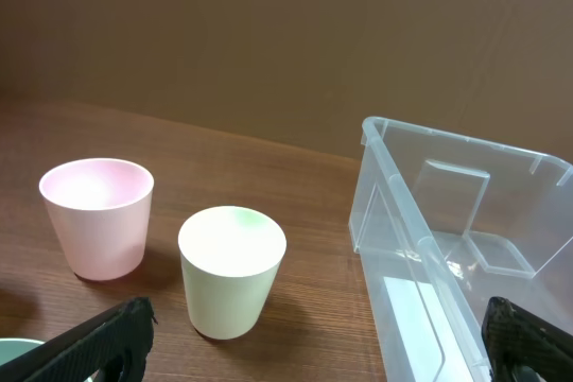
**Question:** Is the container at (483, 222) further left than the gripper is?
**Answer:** nope

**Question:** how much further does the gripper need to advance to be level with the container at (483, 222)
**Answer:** That'd be 33.9 centimeters.

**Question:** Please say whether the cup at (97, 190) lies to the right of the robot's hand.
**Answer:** nope

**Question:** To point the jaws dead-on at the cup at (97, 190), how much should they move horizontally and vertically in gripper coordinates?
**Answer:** The in-plane displacement from the gripper axis to the cup at (97, 190) amounts to 19.6 centimeters to the left and 6.0 centimeters down.

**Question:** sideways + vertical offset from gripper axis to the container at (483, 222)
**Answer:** Move the gripper 22.7 centimeters to the right and 17.5 centimeters down.

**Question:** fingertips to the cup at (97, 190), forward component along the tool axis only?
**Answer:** 20.0 centimeters in the pointing direction.

